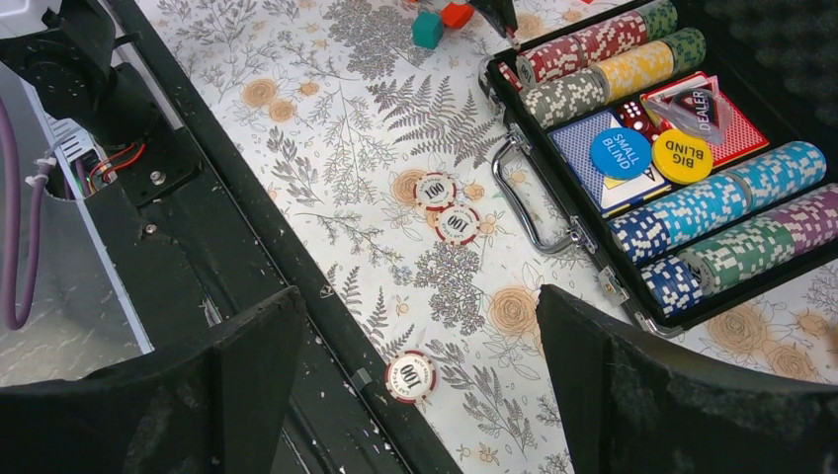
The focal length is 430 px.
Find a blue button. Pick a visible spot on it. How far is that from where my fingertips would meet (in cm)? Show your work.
Where the fingertips would meet: pixel (420, 294), depth ≈ 14.9 cm
Blue button: pixel (621, 147), depth ≈ 36.4 cm
Ahead = object depth - fingertip depth = 36.4 - 14.9 = 21.5 cm
Right of the fingertips ≈ 17.0 cm
Down from the fingertips ≈ -9.9 cm
Distance = sqrt(ahead^2 + right^2 + down^2) = sqrt(21.5^2 + 17.0^2 + (-9.9)^2) = 29.1 cm
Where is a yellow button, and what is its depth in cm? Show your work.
Position in the image: (682, 155)
Edges: (652, 146), (711, 170)
Span in the image = sqrt((711 - 652)^2 + (170 - 146)^2) = 64 px
Real span ≈ 5.1 cm
Depth = focal length * real span / span in the image = 430 * 5.1 / 64 = 34.3 cm
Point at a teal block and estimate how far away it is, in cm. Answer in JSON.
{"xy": [429, 27], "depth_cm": 45.5}
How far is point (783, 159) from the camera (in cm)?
33.3
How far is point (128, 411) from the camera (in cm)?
6.1
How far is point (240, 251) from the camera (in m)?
0.394
